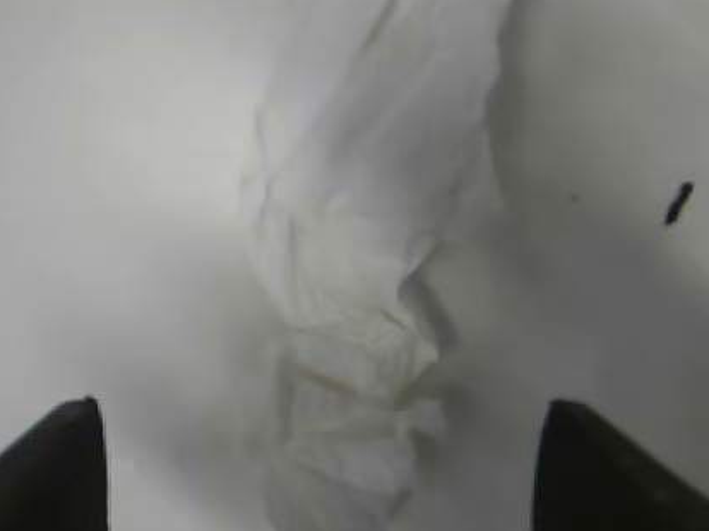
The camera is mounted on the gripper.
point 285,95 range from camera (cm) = 17.2
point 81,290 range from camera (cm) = 17.6
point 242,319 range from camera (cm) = 17.7
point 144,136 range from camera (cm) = 17.3
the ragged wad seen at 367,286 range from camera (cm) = 17.6
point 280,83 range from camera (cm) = 17.2
